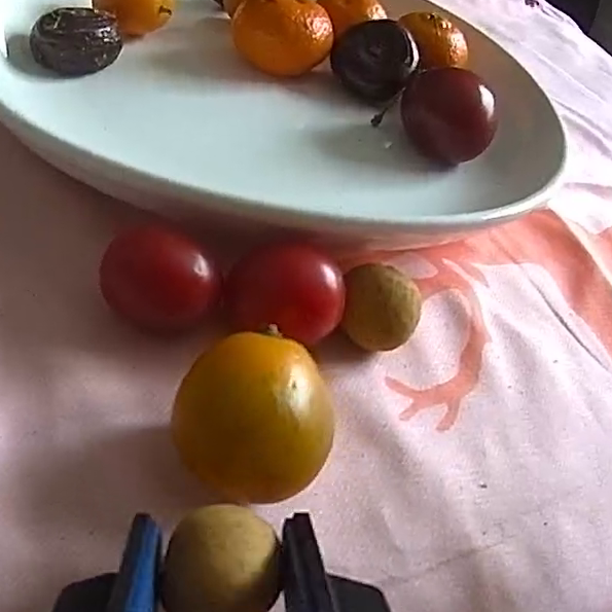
Operator: After a 180-degree roll of the camera about its lens axis, is the orange seen at (255, 401) pictured to the right or left of the tomato seen at (157, 281)?
(A) right
(B) left
Robot: B
Operator: Coming at the orange seen at (255, 401) from the side opposite the tomato seen at (157, 281): is that the left or right in the camera image?
(A) left
(B) right
Robot: B
Operator: If the right half of the photo were blacked out, could you still see the part of the white plate seen at (180, 132)?
(A) yes
(B) no
Robot: A
Operator: Taking image rows numbered from the top, is the row of the orange seen at (255, 401) minus the row of the tomato seen at (157, 281) negative or positive?
(A) positive
(B) negative
Robot: A
